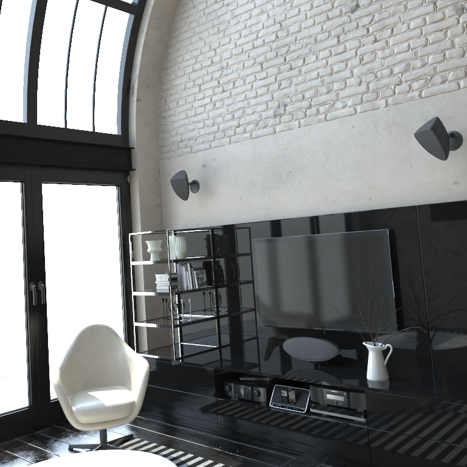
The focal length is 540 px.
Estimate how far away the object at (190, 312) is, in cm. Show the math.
Edge pixels: (189, 298), (191, 319)
Real size ≈ 20.5 cm
Size in pixels = √((191 − 189)² + (319 − 298)²) = 21 px
Depth = focal length × real size / size in pixels = 540 × 20.5 / 21 = 527.1 cm
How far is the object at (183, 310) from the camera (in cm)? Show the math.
Edge pixels: (181, 298), (186, 320)
Real size ≈ 20.8 cm
Size in pixels = √((186 − 181)² + (320 − 298)²) = 23 px
Depth = focal length × real size / size in pixels = 540 × 20.8 / 23 = 488.3 cm
